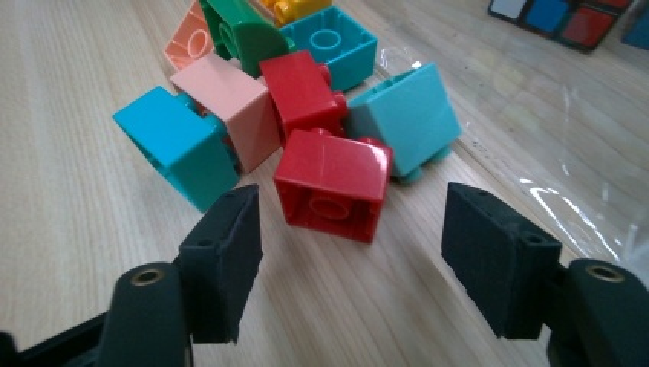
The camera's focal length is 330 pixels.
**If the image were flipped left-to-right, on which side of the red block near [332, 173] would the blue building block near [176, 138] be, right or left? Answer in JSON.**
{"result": "right"}

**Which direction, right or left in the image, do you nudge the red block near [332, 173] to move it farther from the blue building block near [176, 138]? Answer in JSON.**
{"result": "right"}

